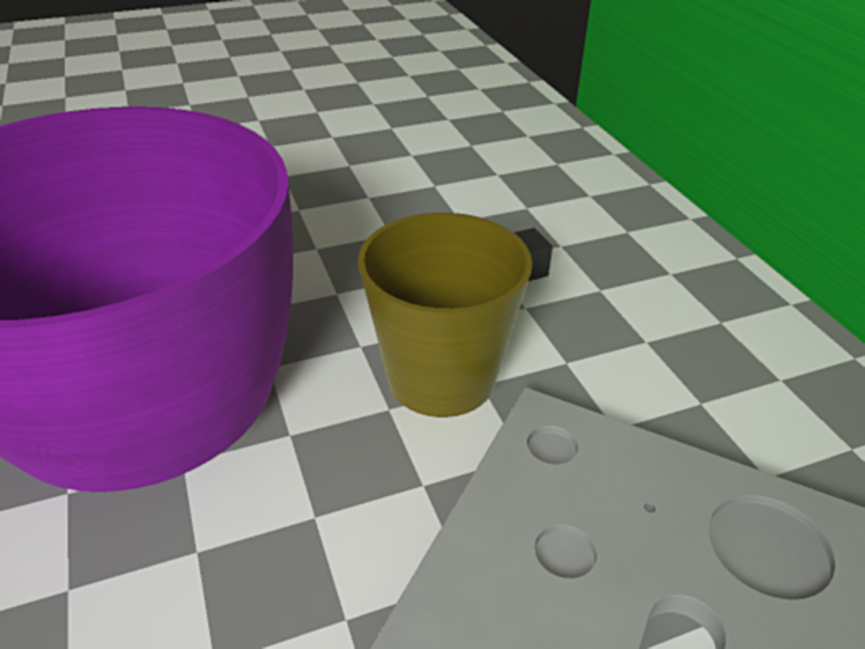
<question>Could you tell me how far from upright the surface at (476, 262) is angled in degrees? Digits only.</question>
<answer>9</answer>
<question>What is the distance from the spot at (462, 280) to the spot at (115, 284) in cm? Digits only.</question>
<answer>20.8</answer>
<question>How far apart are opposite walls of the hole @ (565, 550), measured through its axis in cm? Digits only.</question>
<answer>2.6</answer>
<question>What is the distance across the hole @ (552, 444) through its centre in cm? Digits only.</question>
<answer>2.4</answer>
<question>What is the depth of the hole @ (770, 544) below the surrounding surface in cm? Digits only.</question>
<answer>0.5</answer>
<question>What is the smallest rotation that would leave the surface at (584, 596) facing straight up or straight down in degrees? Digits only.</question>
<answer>0</answer>
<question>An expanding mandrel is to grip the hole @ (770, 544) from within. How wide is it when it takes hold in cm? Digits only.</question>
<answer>5.1</answer>
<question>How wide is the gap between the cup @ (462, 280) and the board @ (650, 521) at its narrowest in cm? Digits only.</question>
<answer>1.6</answer>
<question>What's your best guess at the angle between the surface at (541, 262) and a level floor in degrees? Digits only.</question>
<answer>90</answer>
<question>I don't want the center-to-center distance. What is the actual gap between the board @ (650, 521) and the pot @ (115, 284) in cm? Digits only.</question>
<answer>10.9</answer>
